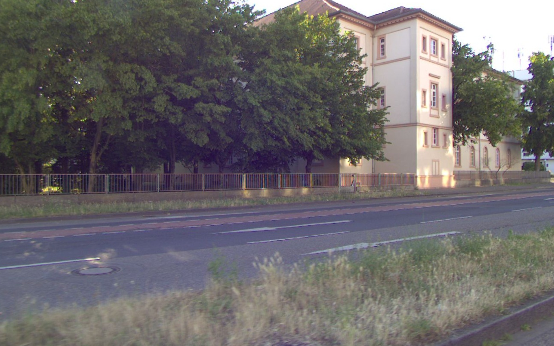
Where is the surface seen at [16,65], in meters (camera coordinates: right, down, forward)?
(-11.34, -4.51, 17.48)

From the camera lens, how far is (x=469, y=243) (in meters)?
6.16

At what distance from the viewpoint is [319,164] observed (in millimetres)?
33644

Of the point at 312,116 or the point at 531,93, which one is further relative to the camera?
the point at 531,93

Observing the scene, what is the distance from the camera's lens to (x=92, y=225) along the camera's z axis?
1104 centimetres

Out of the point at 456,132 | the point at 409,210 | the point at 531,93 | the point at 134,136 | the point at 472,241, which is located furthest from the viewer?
the point at 531,93

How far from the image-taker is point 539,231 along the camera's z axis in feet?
25.7

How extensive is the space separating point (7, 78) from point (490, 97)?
32729 millimetres

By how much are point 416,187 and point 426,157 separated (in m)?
7.09

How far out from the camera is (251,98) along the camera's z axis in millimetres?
17947

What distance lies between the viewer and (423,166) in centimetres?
3361

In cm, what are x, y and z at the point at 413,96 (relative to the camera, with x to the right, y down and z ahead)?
(1021, -556, 3263)

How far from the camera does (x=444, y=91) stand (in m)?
36.2

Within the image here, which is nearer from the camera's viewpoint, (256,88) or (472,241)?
(472,241)

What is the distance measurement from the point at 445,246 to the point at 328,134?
719 inches

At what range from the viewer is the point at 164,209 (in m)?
15.8

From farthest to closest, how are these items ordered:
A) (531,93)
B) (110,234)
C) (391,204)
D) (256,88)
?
1. (531,93)
2. (256,88)
3. (391,204)
4. (110,234)

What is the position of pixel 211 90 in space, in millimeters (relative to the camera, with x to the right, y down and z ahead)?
(-2889, -3517, 18372)

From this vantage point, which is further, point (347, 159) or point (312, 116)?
point (347, 159)

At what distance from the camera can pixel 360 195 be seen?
23.2m

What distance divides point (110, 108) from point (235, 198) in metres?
6.32

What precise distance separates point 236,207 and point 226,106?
13.6ft

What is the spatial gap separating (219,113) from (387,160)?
19889 millimetres
